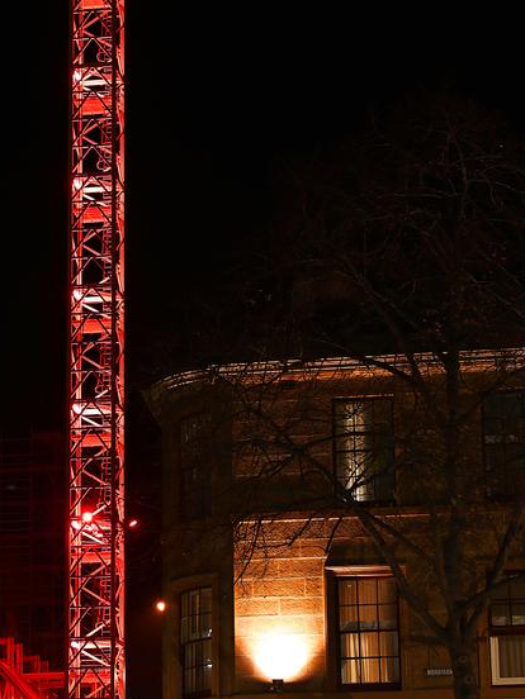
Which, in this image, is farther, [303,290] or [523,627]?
[523,627]

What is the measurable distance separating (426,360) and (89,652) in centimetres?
2668

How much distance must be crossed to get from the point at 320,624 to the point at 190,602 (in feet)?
10.6

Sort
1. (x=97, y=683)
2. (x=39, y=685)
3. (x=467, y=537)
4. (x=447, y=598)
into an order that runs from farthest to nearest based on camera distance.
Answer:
(x=39, y=685) > (x=97, y=683) > (x=467, y=537) > (x=447, y=598)

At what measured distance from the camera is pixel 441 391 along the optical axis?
105 ft

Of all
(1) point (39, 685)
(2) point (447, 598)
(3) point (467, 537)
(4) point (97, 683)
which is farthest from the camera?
(1) point (39, 685)

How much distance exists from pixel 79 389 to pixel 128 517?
36.8 ft

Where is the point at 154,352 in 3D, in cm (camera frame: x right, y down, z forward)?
(-198, 6, 3136)

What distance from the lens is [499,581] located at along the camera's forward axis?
27.2 metres

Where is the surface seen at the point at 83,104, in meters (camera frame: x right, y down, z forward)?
(-6.01, -8.22, 57.28)

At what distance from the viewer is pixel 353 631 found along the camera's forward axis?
3387 centimetres

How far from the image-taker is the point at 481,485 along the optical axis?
2868 centimetres

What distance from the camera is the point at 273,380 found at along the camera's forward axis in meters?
29.1

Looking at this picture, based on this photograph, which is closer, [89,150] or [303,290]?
[303,290]

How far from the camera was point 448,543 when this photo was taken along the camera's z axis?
27600mm

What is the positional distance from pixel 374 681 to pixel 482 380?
660cm

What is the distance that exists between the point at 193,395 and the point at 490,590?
10355mm

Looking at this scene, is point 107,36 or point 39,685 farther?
point 39,685

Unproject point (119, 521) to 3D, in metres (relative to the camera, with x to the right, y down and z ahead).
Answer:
(-4.55, 5.48, 54.96)

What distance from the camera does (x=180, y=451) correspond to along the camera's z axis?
119 ft

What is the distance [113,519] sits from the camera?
5495 centimetres

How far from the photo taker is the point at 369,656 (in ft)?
111

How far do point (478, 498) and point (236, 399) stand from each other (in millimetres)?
4741
